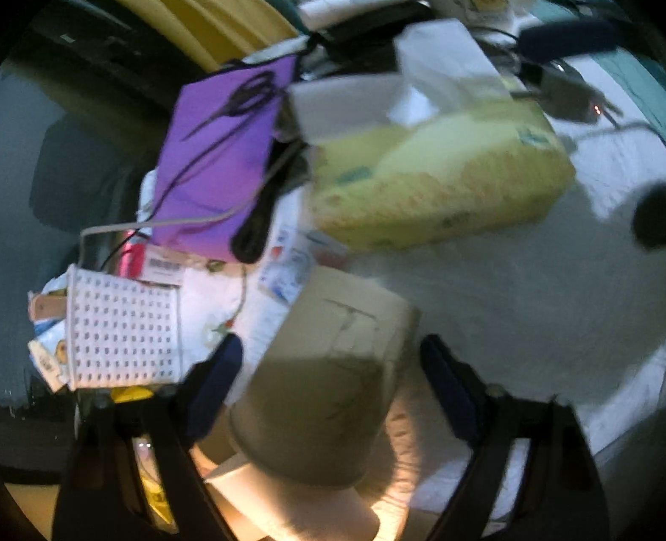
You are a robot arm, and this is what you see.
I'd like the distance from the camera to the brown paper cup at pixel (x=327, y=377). About 0.083 m
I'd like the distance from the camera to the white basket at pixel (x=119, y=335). About 0.153 m
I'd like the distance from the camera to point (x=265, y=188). About 0.169 m
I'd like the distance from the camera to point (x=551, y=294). About 0.098 m
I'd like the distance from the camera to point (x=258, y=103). About 0.180 m
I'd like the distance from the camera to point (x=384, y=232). About 0.113 m
